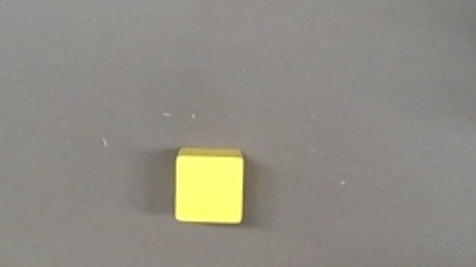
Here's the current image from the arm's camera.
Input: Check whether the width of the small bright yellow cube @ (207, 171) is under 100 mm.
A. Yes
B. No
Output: A. Yes
